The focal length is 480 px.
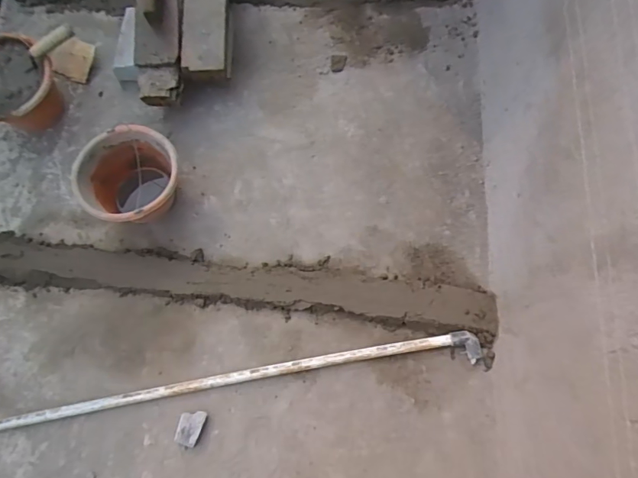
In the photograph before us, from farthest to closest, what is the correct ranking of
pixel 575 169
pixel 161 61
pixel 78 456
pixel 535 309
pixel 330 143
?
1. pixel 330 143
2. pixel 161 61
3. pixel 78 456
4. pixel 535 309
5. pixel 575 169

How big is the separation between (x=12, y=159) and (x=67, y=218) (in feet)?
0.835

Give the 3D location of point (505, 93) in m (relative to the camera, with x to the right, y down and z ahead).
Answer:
(0.473, -0.370, 1.241)

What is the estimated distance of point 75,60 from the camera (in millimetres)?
1422

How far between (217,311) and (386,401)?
0.488m

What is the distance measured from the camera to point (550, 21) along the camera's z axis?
1.021m

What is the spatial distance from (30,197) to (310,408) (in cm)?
97.2

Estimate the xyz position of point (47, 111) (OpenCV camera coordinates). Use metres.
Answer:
(-0.807, -0.381, 1.396)

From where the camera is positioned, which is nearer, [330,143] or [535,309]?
[535,309]

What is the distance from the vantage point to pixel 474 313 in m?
1.233

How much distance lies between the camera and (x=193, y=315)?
4.136 feet

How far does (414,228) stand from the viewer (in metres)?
1.326

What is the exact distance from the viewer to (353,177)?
1371mm

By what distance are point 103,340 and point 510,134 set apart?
1176mm

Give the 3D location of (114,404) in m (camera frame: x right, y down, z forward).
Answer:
(-0.513, 0.414, 1.182)

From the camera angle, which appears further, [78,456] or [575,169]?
[78,456]

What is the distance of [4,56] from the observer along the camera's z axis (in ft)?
4.234

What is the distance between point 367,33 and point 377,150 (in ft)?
1.308

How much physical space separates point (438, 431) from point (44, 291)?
1093 mm

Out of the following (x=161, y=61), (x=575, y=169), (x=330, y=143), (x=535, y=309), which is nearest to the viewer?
(x=575, y=169)

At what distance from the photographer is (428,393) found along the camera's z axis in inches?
47.64

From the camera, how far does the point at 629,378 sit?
72.7cm

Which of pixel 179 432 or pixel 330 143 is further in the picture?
pixel 330 143
